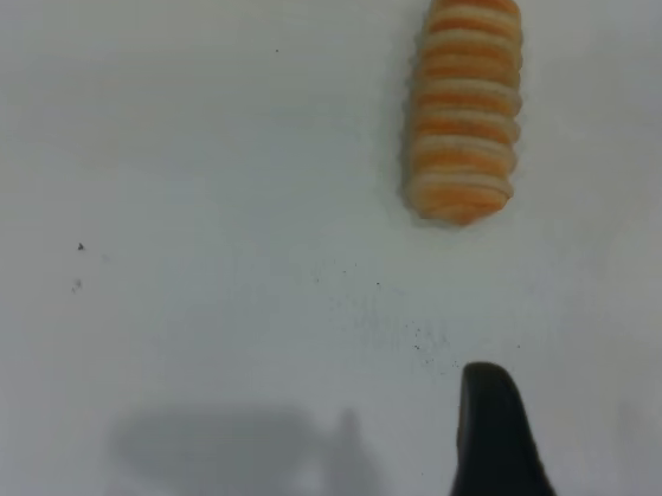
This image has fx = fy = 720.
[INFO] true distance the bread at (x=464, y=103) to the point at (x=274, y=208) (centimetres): 12.3
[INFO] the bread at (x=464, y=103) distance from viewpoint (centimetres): 40.5
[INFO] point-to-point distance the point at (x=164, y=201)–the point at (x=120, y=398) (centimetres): 10.8
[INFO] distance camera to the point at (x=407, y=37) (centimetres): 45.2
